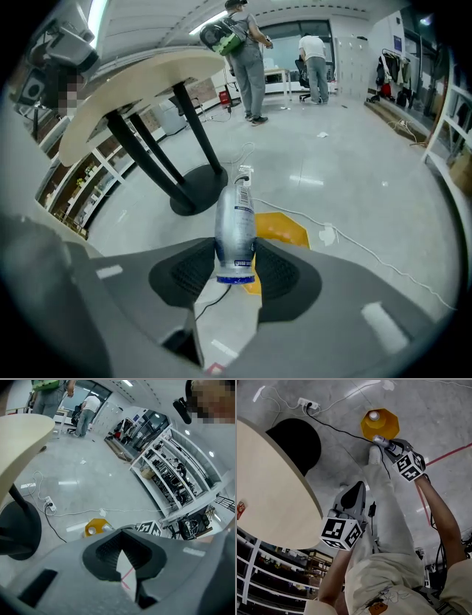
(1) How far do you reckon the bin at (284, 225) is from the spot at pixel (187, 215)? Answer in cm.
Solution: approximately 67.8 centimetres
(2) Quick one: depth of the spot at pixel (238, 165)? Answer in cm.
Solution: approximately 98.8 centimetres
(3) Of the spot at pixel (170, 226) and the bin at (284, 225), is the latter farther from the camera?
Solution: no
